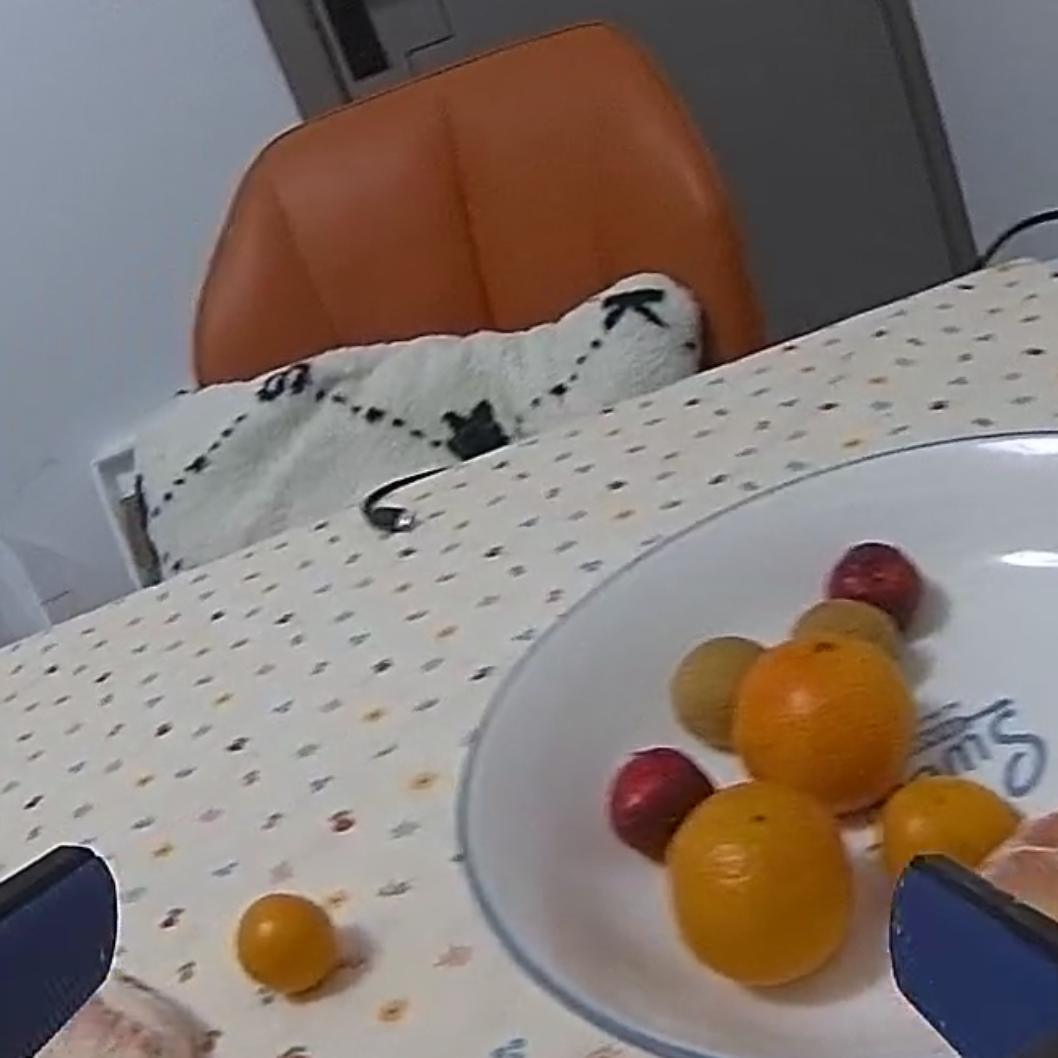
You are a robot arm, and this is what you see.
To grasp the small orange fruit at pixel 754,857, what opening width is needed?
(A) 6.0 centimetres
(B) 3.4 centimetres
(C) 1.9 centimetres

(B) 3.4 centimetres

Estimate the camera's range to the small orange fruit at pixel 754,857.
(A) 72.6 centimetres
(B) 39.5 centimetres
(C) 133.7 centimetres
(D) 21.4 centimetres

(D) 21.4 centimetres

